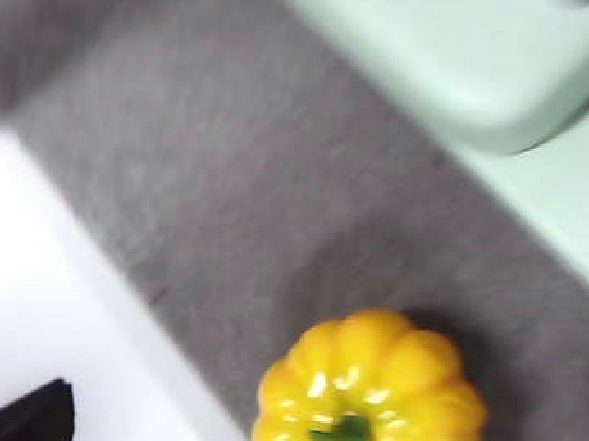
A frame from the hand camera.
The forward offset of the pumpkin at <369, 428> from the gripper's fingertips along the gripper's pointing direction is 10.4 cm.
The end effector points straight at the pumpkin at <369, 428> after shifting 0.7 cm right and 8.3 cm down.
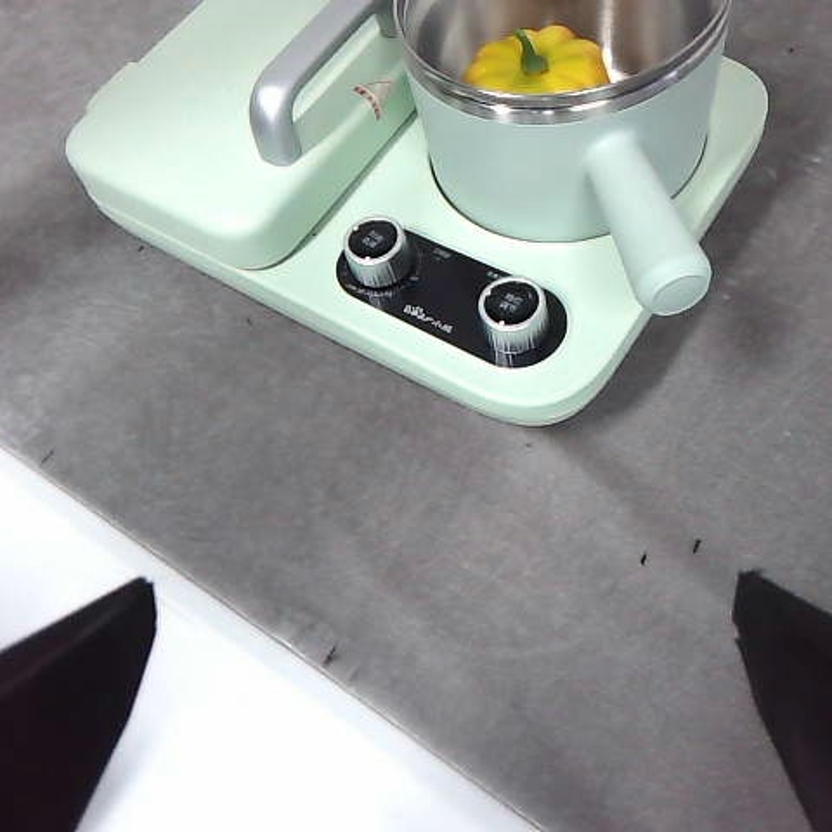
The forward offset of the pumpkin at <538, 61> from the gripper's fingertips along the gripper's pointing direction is 33.0 cm.
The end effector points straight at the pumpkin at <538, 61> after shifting 4.7 cm right and 9.5 cm up.
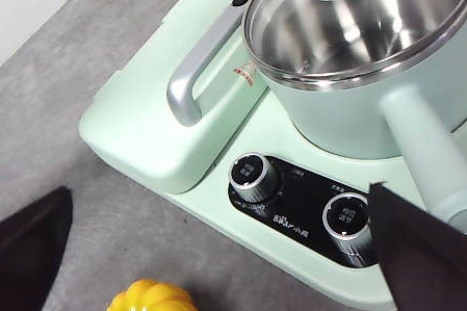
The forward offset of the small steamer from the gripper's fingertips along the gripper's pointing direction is 15.0 cm.
